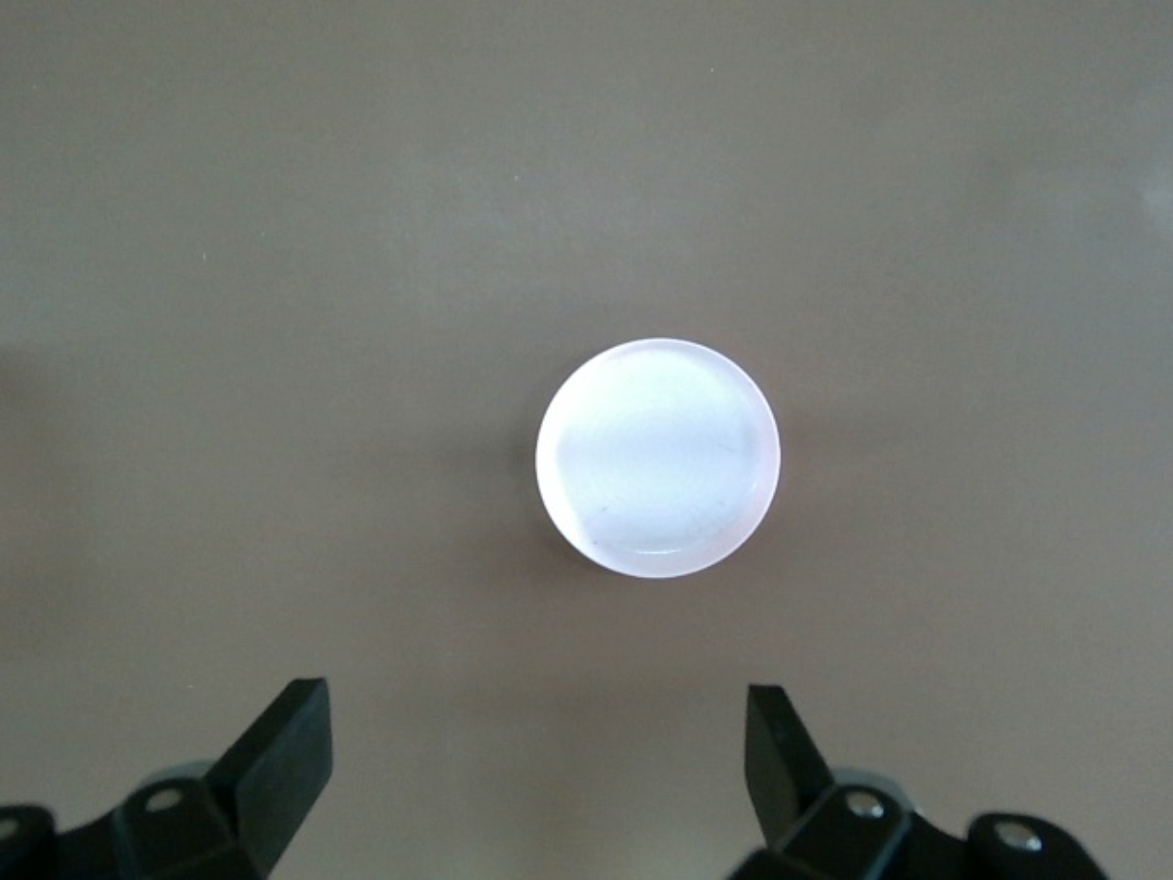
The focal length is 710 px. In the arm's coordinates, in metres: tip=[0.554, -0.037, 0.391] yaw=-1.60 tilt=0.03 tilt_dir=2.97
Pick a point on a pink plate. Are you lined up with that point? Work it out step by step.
Pink plate: pixel (658, 457)
Going straight down, the gripper lands at: (574, 447)
Error right in the image ≈ 0.065 m
Error up in the image ≈ -0.009 m
Image right, in the arm's axes = (cos(yaw), sin(yaw)) = (cos(-1.60), sin(-1.60)) = (-0.029, -1.000)
Image up, in the arm's axes = (-sin(yaw), cos(yaw)) = (1.000, -0.029)
Move = error right × image right + error up × image up = 0.065 × (-0.029, -1.000) + (-0.009) × (1.000, -0.029) = (-0.011, -0.065) m
Goal = tip + move = (0.554, -0.037) + (-0.011, -0.065) = (0.543, -0.102) m
Distance to move = √((-0.011)² + (-0.065)²) = 0.066 m
Lined up (within 0.02 m)? 0.066 ≥ 0.02, so no
